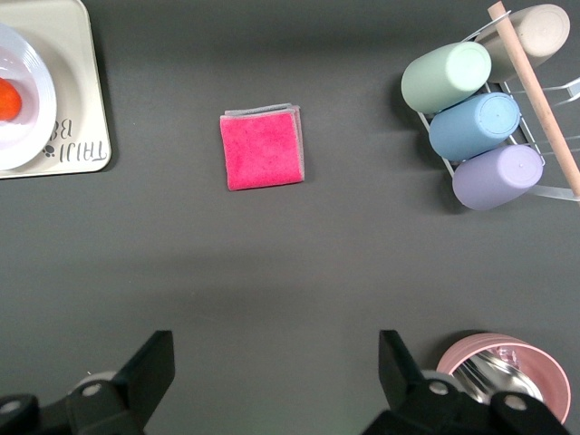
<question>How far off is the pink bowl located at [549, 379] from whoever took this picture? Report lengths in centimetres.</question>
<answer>53.7 centimetres.</answer>
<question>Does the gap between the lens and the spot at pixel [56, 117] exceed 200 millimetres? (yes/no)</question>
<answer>Yes.</answer>
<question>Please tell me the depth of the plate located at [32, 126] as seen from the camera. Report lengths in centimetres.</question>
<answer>55.4 centimetres.</answer>
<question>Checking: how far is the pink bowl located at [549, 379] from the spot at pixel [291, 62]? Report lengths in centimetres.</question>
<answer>62.9 centimetres.</answer>
